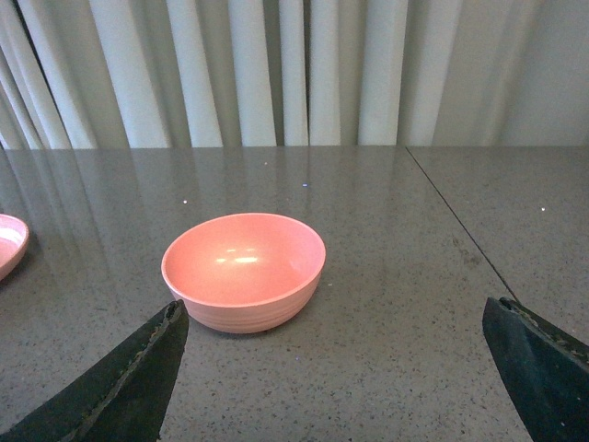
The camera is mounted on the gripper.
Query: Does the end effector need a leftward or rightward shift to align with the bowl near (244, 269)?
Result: Left.
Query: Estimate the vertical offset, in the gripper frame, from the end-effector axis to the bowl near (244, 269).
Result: 151 mm down.
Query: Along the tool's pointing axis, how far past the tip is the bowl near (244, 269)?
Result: About 219 mm.
